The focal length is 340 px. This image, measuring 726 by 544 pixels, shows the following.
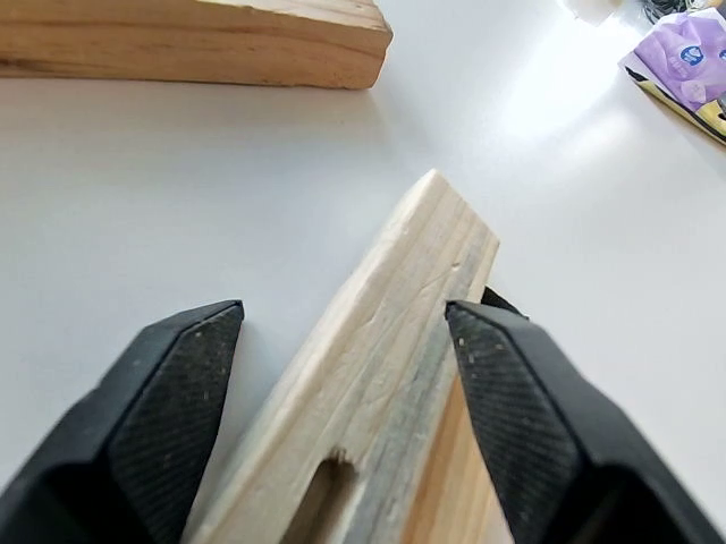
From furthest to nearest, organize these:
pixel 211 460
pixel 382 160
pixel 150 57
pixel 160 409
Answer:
pixel 382 160 > pixel 150 57 > pixel 211 460 > pixel 160 409

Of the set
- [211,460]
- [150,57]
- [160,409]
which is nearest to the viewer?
[160,409]

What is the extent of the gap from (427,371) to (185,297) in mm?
73

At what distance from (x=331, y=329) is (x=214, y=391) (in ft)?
0.11

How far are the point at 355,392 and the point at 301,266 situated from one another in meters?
0.05

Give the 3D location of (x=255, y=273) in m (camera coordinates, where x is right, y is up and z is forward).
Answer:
(-0.033, 0.006, 0.111)

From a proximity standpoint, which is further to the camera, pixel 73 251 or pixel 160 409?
pixel 73 251

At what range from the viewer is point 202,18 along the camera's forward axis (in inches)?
4.24

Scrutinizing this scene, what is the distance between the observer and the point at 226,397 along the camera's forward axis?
91 mm

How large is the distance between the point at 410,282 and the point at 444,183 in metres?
0.05

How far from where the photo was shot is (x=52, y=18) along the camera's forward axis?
0.09 m

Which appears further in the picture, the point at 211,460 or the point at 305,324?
the point at 305,324

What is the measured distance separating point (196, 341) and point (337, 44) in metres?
0.13

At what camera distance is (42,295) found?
0.09 m

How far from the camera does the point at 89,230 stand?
96 millimetres

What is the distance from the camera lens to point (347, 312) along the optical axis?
9.7 cm

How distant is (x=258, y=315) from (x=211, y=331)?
0.084 ft

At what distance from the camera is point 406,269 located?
4.28 inches

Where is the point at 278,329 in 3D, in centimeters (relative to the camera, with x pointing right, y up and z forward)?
(-2.5, -1.2, 10.9)

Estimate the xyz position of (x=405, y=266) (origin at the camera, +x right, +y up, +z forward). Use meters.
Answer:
(0.015, 0.008, 0.109)

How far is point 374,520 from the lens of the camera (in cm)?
7.9

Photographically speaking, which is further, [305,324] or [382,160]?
[382,160]

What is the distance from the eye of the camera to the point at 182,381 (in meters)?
0.07
